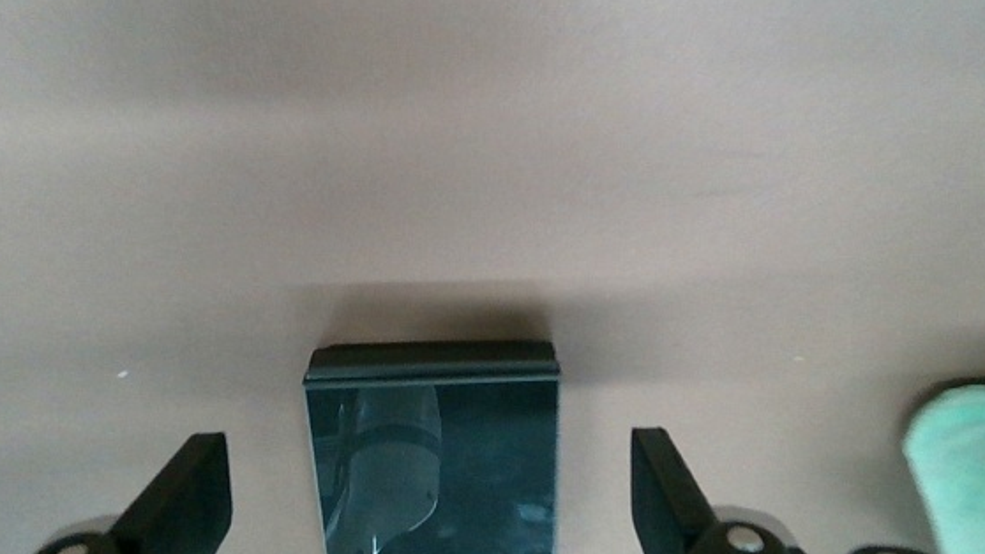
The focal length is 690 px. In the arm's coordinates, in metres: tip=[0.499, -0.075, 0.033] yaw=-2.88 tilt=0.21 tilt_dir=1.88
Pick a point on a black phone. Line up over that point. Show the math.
Black phone: at (433, 464)
Where the gripper would land: (433, 391)
Error right in the picture ≈ -0.001 m
Error up in the picture ≈ -0.024 m
Picture right, in the arm's axes = (cos(yaw), sin(yaw)) = (cos(-2.88), sin(-2.88)) = (-0.966, -0.259)
Picture up, in the arm's axes = (-sin(yaw), cos(yaw)) = (0.259, -0.966)
Move = error right · picture right + error up · picture up = -0.001 · (-0.966, -0.259) + (-0.024) · (0.259, -0.966) = (-0.005, 0.023) m
New position = tip + move = (0.499, -0.075) + (-0.005, 0.023) = (0.494, -0.052) m
Distance to move = √((-0.005)² + 0.023²) = 0.024 m
Lined up before moving (within 0.02 m)? 0.024 ≥ 0.02, so no
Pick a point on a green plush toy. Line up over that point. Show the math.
Green plush toy: at (975, 491)
Where the gripper would land: (433, 391)
Error right in the picture ≈ 0.145 m
Error up in the picture ≈ -0.026 m
Picture right, in the arm's axes = (cos(yaw), sin(yaw)) = (cos(-2.88), sin(-2.88)) = (-0.966, -0.259)
Picture up, in the arm's axes = (-sin(yaw), cos(yaw)) = (0.259, -0.966)
Move = error right · picture right + error up · picture up = 0.145 · (-0.966, -0.259) + (-0.026) · (0.259, -0.966) = (-0.147, -0.012) m
New position = tip + move = (0.499, -0.075) + (-0.147, -0.012) = (0.352, -0.087) m
Distance to move = √((-0.147)² + (-0.012)²) = 0.147 m
Lined up before moving (within 0.02 m)? 0.147 ≥ 0.02, so no
